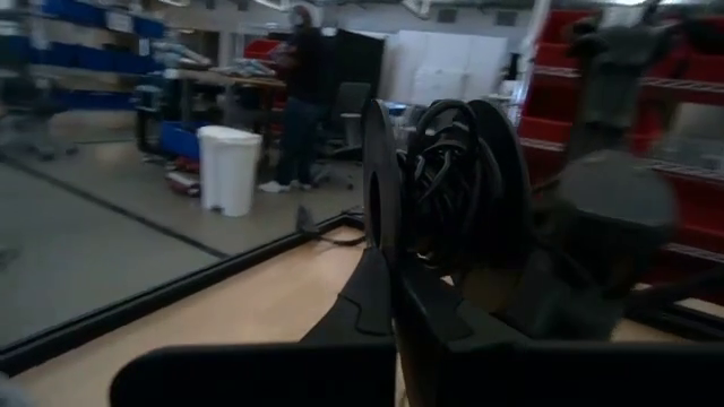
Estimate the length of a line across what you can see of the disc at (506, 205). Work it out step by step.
Physical size ≈ 5.1 cm
Edge pixels: (494, 104), (513, 265)
Size in the image = √((513 − 494)² + (265 − 104)²) = 162 px
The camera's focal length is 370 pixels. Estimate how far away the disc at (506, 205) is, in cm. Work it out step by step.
Depth = focal length × physical size / size in the image = 370 × 5.1 / 162 = 11.6 cm
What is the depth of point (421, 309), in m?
0.073
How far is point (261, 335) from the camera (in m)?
0.394
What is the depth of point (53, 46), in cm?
419.7
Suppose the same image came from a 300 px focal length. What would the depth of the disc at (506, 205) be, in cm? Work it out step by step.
Depth = focal length × physical size / size in the image = 300 × 5.1 / 162 = 9.4 cm
